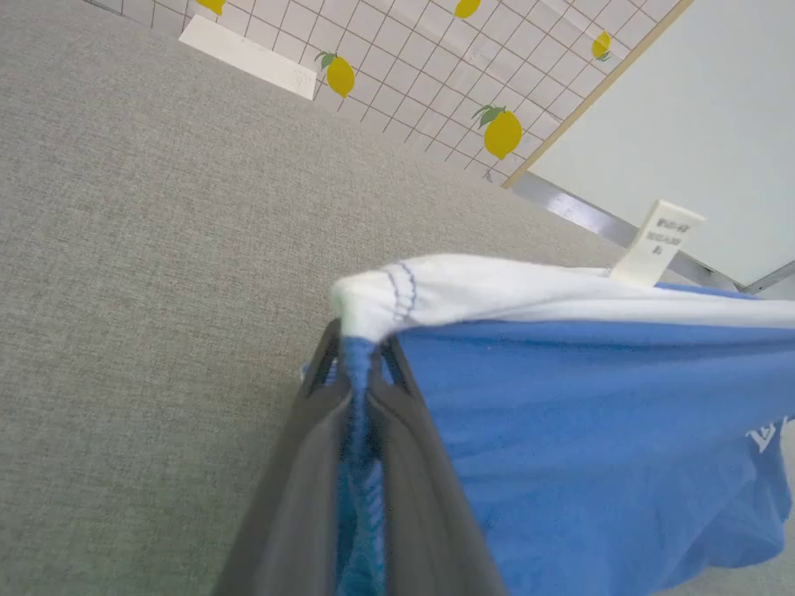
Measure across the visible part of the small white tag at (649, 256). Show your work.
Physical span ≈ 2.7 cm
Edges: (632, 284), (682, 207)
Span in the image = √((682 − 632)² + (284 − 207)²) = 92 px
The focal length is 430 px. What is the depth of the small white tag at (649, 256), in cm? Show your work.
Depth = focal length × physical span ÷ span in the image = 430 × 2.7 ÷ 92 = 12.6 cm
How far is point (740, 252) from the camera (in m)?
1.302
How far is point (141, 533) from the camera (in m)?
0.129
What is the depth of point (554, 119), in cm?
80.2
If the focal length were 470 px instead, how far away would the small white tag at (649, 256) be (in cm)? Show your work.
Depth = focal length × physical span ÷ span in the image = 470 × 2.7 ÷ 92 = 13.8 cm
